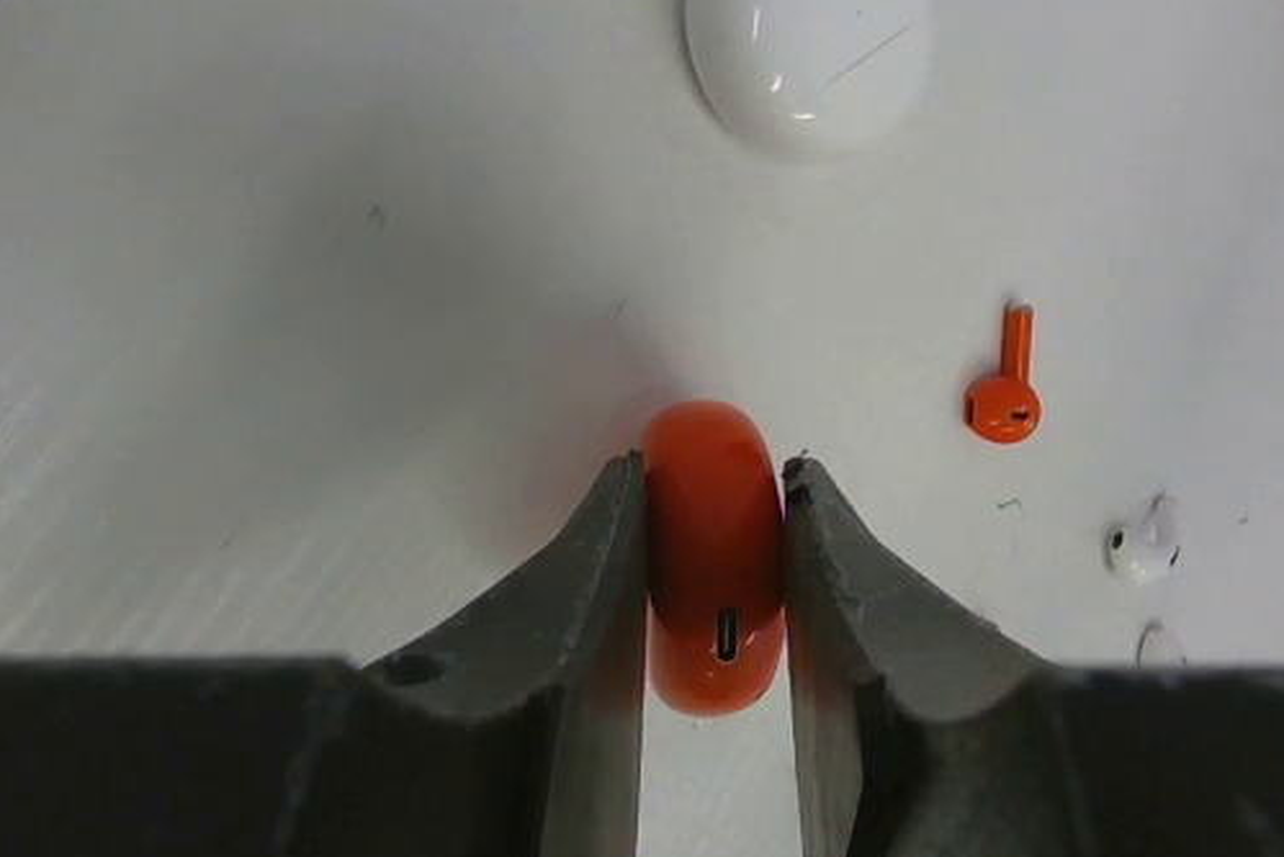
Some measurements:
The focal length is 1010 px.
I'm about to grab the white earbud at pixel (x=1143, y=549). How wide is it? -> The width of the white earbud at pixel (x=1143, y=549) is 1.6cm.
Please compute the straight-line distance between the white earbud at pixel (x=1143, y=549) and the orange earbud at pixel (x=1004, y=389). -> From the white earbud at pixel (x=1143, y=549) to the orange earbud at pixel (x=1004, y=389) it is 8.0cm.
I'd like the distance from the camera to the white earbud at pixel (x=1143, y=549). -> The range from the camera to the white earbud at pixel (x=1143, y=549) is 27.2cm.
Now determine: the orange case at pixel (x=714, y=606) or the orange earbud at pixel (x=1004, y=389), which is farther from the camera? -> Of the orange case at pixel (x=714, y=606) and the orange earbud at pixel (x=1004, y=389), the more remote from the camera is the orange earbud.
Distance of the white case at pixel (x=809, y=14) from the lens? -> In camera coordinates, the white case at pixel (x=809, y=14) has a depth of 16.3cm.
